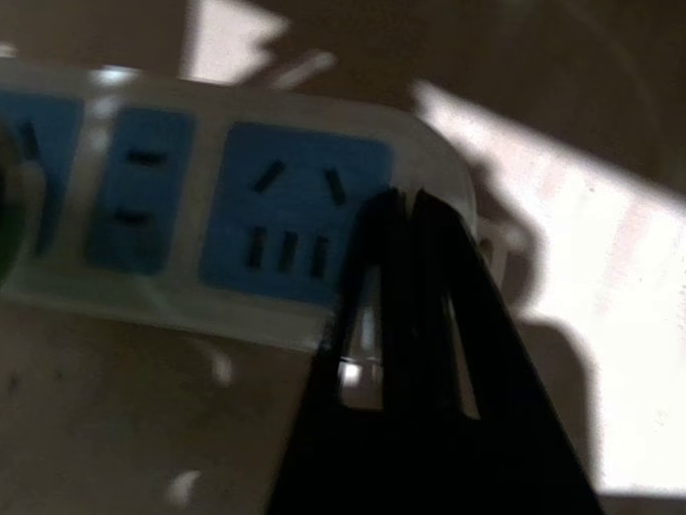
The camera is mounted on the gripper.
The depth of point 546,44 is 131 mm.
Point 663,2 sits 129 mm from the camera.
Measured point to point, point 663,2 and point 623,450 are 89 mm apart.
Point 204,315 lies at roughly 105 mm from the camera.
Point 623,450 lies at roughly 118 mm from the camera.
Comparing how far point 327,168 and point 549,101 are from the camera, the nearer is point 327,168.
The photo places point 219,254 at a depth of 103 mm.
